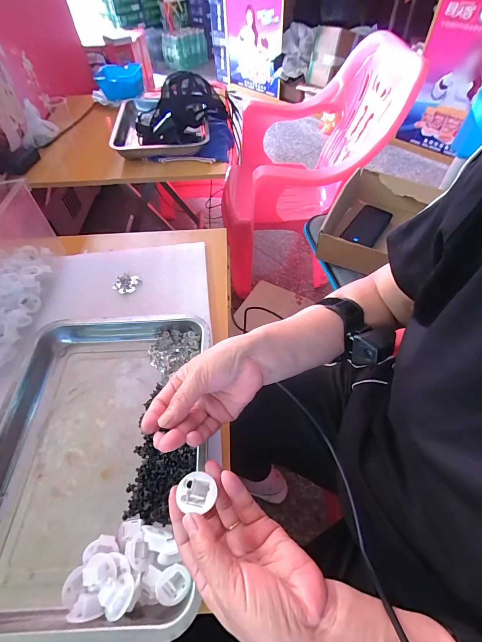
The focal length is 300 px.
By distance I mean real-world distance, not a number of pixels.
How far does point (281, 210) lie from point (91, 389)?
886 millimetres

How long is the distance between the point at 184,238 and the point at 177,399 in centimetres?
48.2

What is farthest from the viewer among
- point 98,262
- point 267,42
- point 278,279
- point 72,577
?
point 267,42

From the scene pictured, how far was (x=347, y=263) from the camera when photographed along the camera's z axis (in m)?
0.70

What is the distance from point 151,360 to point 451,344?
1.294 ft

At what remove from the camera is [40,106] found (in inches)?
38.67

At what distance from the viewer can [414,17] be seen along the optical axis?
1784mm

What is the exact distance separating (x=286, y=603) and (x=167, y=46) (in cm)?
277.4

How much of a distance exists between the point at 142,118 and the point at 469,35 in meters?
1.59

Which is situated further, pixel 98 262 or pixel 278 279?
pixel 278 279

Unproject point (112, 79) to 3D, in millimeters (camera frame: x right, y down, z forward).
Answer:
(-444, -833, 1042)

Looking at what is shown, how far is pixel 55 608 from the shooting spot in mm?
307

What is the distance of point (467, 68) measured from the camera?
1454 mm

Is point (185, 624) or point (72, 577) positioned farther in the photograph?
point (72, 577)

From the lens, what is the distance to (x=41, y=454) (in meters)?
0.40

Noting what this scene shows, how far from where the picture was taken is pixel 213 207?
4.664 feet

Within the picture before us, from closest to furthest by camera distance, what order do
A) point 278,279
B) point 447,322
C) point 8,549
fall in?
point 447,322
point 8,549
point 278,279

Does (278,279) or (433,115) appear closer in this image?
(278,279)

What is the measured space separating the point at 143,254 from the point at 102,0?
87.16 inches

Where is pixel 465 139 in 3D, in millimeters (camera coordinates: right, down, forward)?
(516, -418, 695)

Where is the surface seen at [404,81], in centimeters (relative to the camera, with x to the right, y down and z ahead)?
(42.9, -63.1, 79.4)

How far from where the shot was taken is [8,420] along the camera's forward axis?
1.349 feet

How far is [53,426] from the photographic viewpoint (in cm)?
42.1
